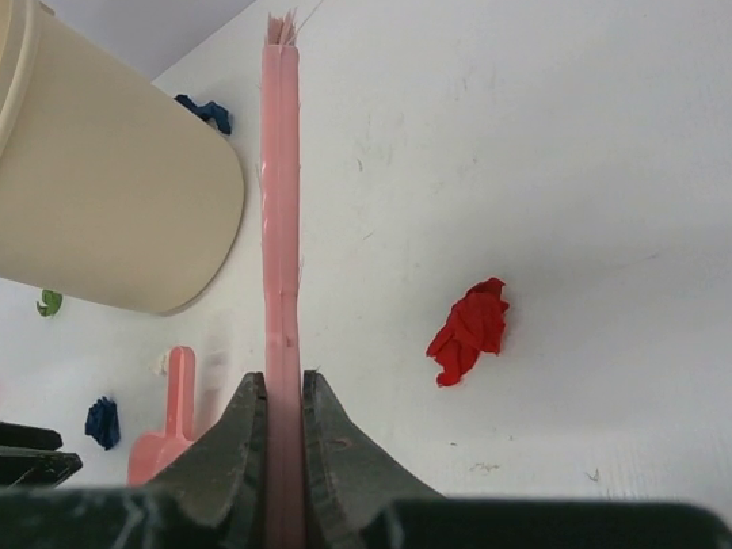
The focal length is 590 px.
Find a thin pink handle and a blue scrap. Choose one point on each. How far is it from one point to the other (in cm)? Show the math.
Thin pink handle: pixel (182, 358), depth: about 54.7 cm
Blue scrap: pixel (102, 426), depth: about 62.9 cm
Offset across the image: about 12.9 cm
Depth offset = 62.9 - 54.7 = 8.2 cm
Distance = sqrt(offset across the image^2 + depth offset^2) = sqrt(12.9^2 + 8.2^2) = 15.3 cm
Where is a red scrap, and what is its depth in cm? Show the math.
Position in the image: (472, 330)
Edge pixels: (433, 357), (509, 303)
Apparent size = sqrt((509 - 433)^2 + (357 - 303)^2) = 93 px
Physical size: about 5.8 cm
Depth = focal length * physical size / apparent size = 590 * 5.8 / 93 = 36.8 cm
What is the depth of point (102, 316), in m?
0.717
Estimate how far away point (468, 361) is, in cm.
36.7
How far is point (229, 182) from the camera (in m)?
0.565
